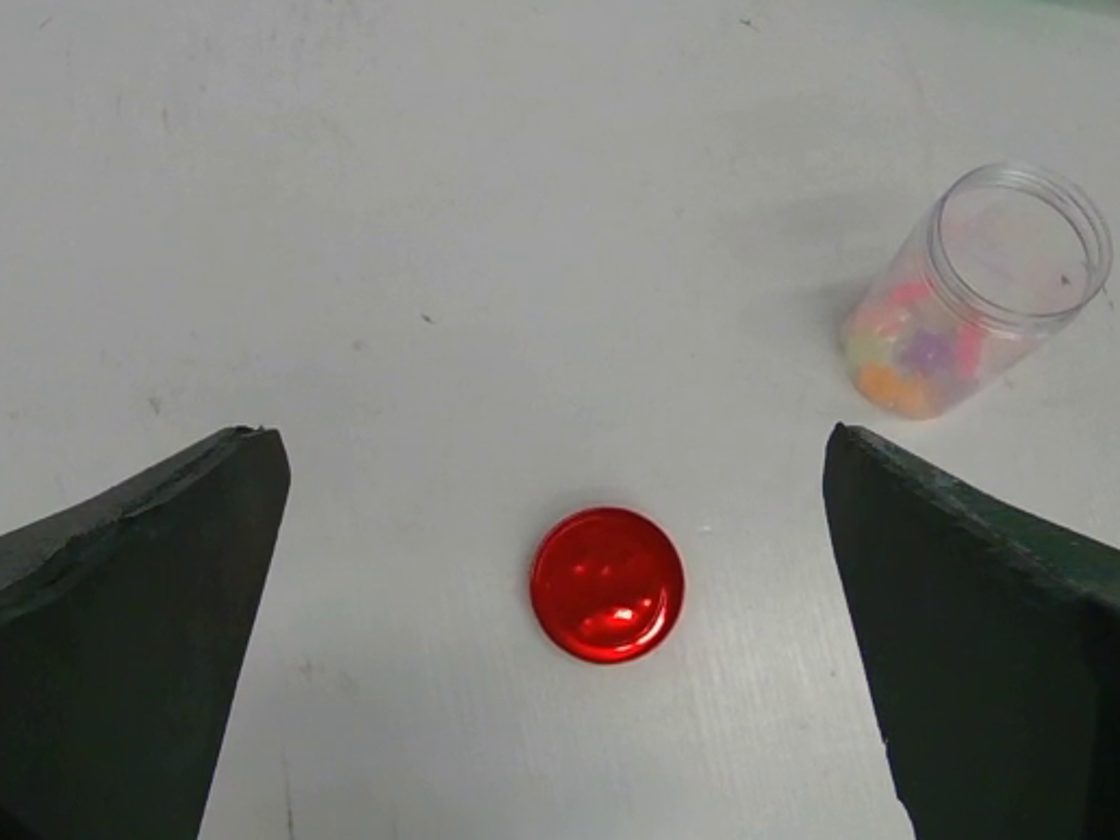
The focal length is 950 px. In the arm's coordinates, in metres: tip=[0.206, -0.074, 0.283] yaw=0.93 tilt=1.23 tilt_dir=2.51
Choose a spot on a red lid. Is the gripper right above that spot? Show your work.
Red lid: at (604, 567)
Where the gripper would land: (570, 593)
Offset right in the image ≈ 0.014 m
Offset up in the image ≈ 0.011 m
Image right, in the arm's axes = (cos(yaw), sin(yaw)) = (cos(0.93), sin(0.93)) = (0.598, 0.802)
Image up, in the arm's axes = (-sin(yaw), cos(yaw)) = (-0.802, 0.598)
Move = offset right · image right + offset up · image up = 0.014 · (0.598, 0.802) + 0.011 · (-0.802, 0.598) = (0.000, 0.018) m
Target = tip + move = (0.206, -0.074) + (0.000, 0.018) = (0.206, -0.056) m
Length of the move = √(0.000² + 0.018²) = 0.018 m
Lined up (within 0.02 m)? 0.018 < 0.02, so yes
